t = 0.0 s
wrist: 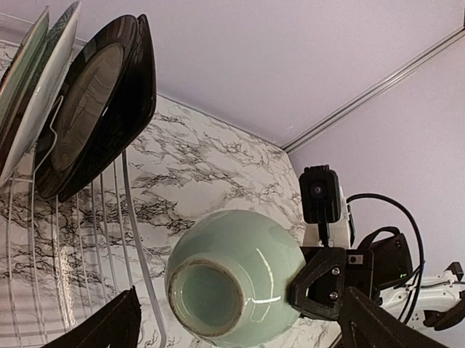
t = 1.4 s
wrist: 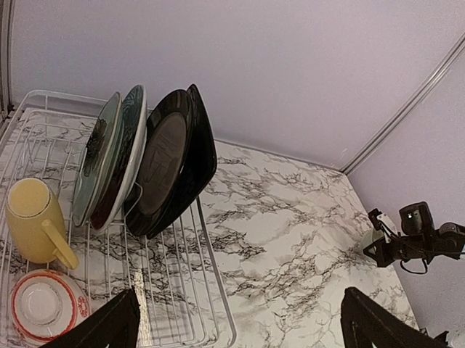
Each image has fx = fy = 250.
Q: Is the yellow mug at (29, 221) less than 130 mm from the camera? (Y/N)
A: N
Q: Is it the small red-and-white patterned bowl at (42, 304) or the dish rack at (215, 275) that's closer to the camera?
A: the small red-and-white patterned bowl
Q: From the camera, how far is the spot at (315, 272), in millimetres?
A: 522 mm
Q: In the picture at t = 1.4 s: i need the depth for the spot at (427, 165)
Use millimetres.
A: 690 mm
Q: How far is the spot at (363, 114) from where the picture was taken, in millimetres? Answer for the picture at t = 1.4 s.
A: 758 mm
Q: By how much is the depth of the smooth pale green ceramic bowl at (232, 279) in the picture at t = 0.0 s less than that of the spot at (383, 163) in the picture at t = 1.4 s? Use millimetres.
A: 723 mm
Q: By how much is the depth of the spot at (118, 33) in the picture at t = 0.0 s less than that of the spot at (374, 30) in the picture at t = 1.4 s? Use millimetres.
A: 281 mm
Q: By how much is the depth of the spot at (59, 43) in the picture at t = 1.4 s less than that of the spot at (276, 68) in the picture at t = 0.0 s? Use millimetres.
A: 251 mm
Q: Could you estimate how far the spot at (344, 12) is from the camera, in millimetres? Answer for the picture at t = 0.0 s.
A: 472 mm
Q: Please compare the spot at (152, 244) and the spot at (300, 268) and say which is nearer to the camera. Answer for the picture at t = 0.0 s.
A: the spot at (300, 268)
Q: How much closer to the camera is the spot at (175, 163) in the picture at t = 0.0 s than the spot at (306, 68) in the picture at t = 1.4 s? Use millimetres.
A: 92 mm
